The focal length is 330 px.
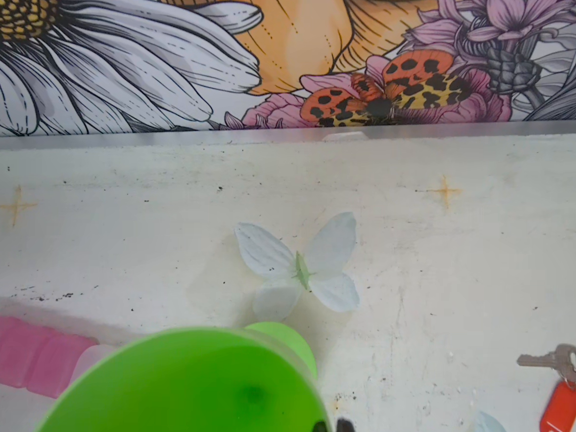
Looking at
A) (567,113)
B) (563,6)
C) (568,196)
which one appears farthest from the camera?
(567,113)

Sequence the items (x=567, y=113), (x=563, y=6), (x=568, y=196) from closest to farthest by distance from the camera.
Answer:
(x=563, y=6), (x=568, y=196), (x=567, y=113)

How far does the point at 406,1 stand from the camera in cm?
22.4

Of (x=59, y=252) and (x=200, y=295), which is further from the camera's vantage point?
(x=59, y=252)

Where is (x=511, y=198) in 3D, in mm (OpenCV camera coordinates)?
(204, -15, 276)

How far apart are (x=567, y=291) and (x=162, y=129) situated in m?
0.40

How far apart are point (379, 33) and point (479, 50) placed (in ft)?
0.28

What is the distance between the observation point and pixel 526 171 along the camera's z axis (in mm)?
282

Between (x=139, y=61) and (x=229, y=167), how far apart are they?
0.10 metres

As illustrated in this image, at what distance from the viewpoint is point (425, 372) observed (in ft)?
0.80

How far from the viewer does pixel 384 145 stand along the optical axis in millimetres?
305

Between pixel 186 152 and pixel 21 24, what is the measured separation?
124 mm

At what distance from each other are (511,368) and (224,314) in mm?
238

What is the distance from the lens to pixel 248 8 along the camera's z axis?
236 mm

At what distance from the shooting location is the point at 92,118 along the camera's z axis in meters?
0.35

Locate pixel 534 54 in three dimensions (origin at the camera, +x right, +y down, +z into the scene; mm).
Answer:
(201, -123, 254)

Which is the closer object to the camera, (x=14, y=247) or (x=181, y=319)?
(x=181, y=319)

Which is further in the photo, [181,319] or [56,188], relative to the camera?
[56,188]

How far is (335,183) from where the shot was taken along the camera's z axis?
0.30m

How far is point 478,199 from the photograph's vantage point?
0.917 feet

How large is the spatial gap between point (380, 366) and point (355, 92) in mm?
220

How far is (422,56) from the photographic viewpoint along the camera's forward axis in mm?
262

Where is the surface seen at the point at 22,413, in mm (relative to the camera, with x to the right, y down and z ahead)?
(-201, 143, 272)
